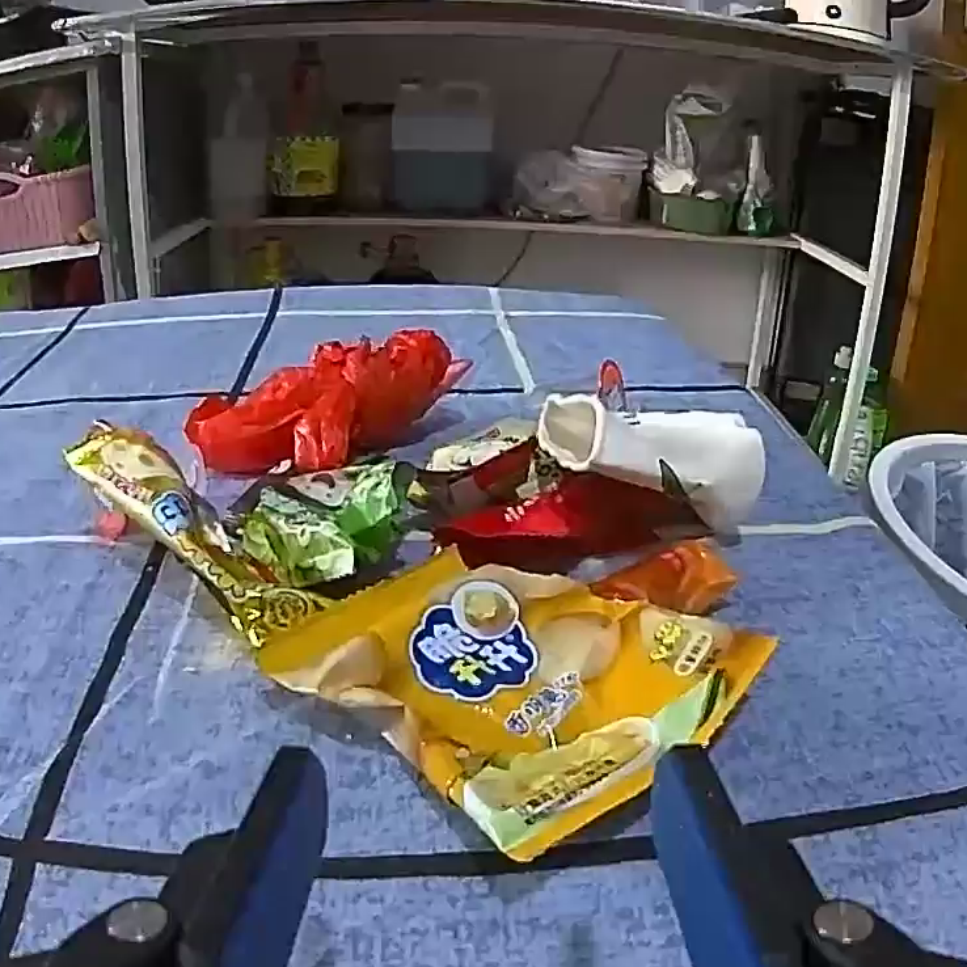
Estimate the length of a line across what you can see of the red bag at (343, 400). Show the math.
True span ≈ 12.3 cm
Opposite edges: (206, 463), (448, 352)
Span in the image = √((448 - 206)² + (463 - 352)²) = 266 px
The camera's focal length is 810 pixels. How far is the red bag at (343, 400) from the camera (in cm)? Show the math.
Depth = focal length × true span / span in the image = 810 × 12.3 / 266 = 37.5 cm
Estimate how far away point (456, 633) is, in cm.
24.2
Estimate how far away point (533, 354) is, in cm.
50.6
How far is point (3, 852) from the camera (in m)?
0.171
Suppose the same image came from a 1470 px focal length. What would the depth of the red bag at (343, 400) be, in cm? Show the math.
Depth = focal length × true span / span in the image = 1470 × 12.3 / 266 = 68.0 cm
